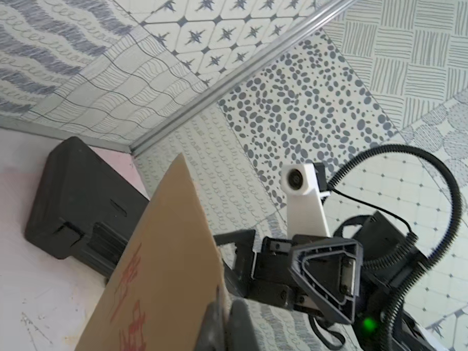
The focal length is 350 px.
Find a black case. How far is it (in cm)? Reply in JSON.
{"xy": [87, 206], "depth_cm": 52.5}
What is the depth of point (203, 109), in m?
0.974
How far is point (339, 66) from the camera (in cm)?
89.0
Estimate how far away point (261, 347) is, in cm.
82.8
